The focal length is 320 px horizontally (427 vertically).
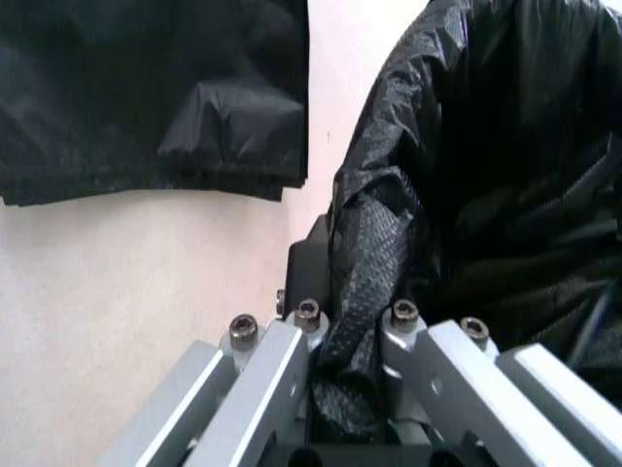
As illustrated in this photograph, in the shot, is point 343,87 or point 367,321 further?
point 343,87

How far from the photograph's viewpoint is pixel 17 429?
0.313 m

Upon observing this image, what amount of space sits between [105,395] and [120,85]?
25.4 centimetres

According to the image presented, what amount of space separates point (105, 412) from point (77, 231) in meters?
0.160

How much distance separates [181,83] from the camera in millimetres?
328

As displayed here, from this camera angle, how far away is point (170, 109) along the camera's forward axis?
1.081 ft

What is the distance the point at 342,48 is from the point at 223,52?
0.188 meters

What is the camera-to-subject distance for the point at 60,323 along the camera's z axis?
0.319 meters

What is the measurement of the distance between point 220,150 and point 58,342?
22.3 centimetres

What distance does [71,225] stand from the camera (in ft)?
1.022

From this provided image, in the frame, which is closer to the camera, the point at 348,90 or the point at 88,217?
the point at 88,217

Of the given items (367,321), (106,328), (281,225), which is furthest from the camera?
(281,225)

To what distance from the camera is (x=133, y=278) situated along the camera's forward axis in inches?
13.83

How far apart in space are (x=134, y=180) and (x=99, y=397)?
188 millimetres

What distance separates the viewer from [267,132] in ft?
1.171

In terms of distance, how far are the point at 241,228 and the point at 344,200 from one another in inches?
12.49

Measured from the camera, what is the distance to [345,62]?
454 millimetres

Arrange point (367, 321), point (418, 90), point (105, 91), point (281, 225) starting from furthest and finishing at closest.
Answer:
1. point (281, 225)
2. point (105, 91)
3. point (418, 90)
4. point (367, 321)

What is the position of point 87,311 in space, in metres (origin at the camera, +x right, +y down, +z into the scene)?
(-0.234, 0.059, 0.331)

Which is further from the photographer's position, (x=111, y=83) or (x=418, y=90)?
(x=111, y=83)

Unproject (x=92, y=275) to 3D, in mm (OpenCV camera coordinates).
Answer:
(-227, 30, 328)

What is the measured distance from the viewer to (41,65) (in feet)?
0.827

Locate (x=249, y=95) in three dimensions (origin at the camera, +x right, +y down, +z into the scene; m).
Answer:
(-0.066, -0.119, 0.350)
